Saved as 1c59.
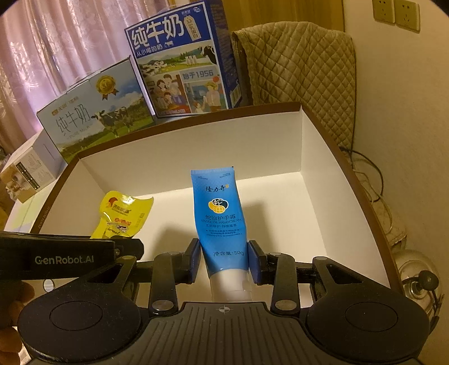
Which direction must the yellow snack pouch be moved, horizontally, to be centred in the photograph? right
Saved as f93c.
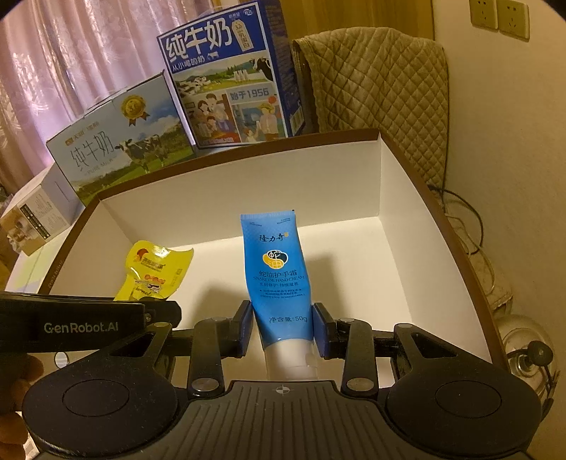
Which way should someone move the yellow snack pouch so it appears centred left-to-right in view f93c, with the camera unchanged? right
